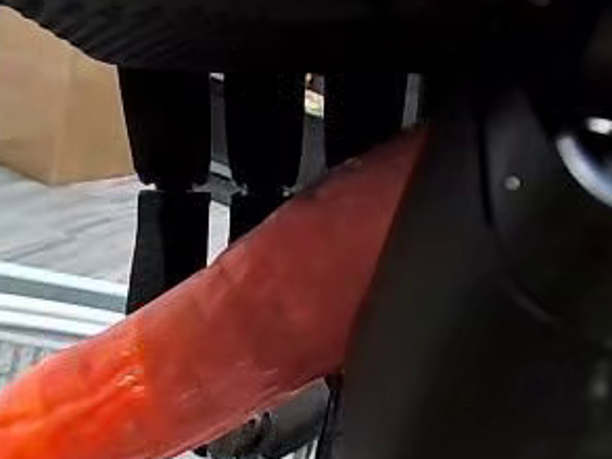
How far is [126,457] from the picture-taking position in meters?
0.102

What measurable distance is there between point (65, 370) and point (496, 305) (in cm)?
7.0

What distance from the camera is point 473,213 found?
0.069 metres

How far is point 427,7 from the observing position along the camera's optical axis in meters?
0.065

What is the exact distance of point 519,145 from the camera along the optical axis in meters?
0.064

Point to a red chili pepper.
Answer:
(113, 393)

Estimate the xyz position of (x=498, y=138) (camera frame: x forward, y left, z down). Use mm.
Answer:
(66, -20, -9)

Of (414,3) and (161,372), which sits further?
(161,372)

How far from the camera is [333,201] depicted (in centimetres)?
9.1

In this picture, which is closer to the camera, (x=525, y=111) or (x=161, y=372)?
(x=525, y=111)

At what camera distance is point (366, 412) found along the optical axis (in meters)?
0.084

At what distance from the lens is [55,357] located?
10.4 cm

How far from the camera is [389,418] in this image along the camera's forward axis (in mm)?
81

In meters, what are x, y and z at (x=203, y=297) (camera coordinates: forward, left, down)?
(0.099, 0.016, 0.011)

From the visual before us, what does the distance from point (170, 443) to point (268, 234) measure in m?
0.038

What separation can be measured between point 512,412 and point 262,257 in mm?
41

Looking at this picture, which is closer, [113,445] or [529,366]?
[529,366]
